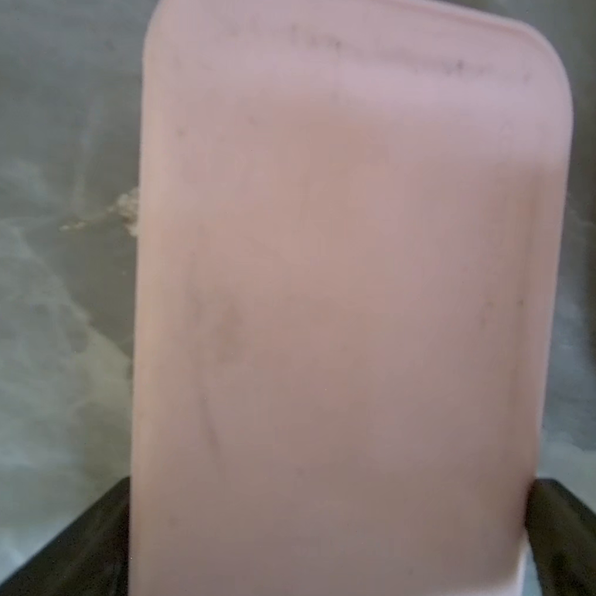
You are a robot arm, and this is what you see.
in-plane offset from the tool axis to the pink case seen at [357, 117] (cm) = 0.5 right, then 8.0 up
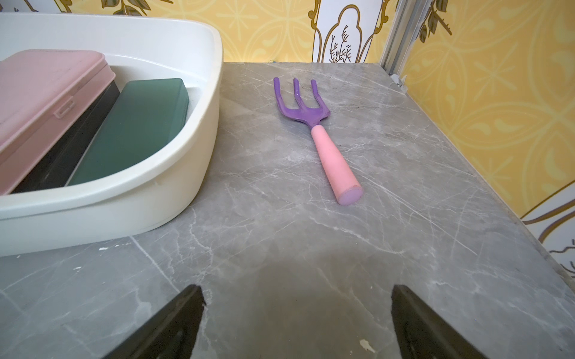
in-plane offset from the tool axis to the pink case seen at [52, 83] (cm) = 23.4 left, then 7.9 up
